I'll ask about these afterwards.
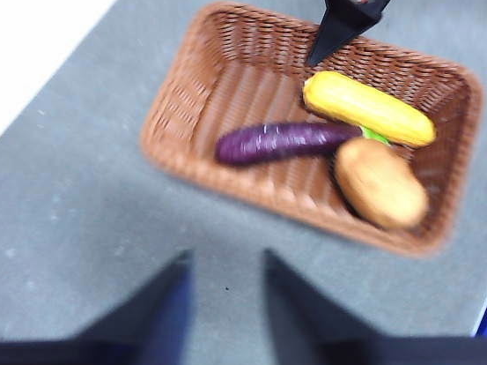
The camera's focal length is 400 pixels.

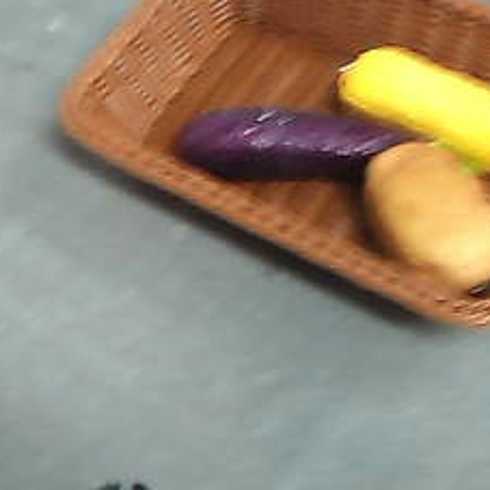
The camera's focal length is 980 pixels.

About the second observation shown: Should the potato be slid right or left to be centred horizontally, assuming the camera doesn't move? left
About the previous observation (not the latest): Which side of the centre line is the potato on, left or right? right
